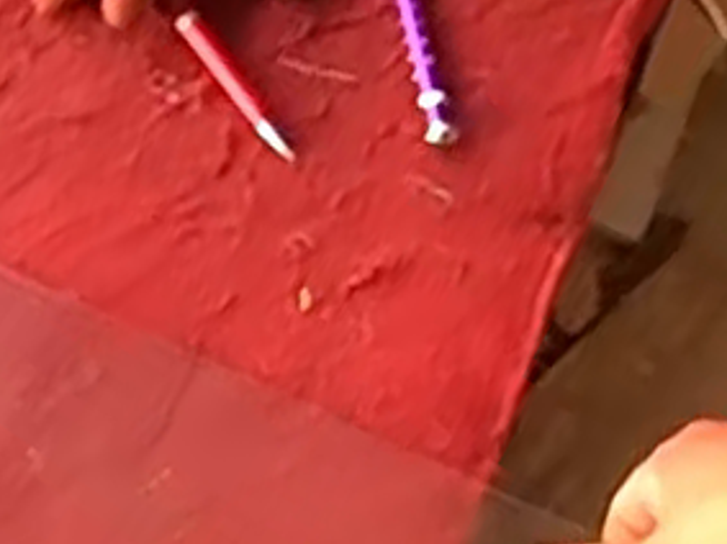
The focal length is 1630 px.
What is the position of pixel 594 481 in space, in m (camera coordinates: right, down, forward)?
(0.206, 0.185, 1.464)

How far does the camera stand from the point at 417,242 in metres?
0.710

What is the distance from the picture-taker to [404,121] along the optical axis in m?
0.741

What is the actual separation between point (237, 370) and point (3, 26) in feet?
0.680

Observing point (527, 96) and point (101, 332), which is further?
point (527, 96)

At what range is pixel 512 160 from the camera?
734 millimetres

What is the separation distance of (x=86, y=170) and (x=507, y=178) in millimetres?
187

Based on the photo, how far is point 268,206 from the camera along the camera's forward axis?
2.350ft

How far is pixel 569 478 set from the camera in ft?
4.776

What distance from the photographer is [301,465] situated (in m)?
0.659

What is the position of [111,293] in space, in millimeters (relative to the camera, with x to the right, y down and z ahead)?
(-106, 9, 691)

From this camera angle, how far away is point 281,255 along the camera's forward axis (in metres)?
0.704

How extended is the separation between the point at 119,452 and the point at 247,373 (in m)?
0.061

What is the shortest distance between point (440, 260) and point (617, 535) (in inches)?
5.45

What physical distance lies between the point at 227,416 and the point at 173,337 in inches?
1.68

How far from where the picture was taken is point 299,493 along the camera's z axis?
0.653 metres

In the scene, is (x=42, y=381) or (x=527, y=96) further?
(x=527, y=96)

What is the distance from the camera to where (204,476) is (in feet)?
2.156

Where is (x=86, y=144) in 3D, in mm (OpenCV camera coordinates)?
(-123, -57, 727)

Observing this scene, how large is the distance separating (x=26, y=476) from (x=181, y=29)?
0.220 meters
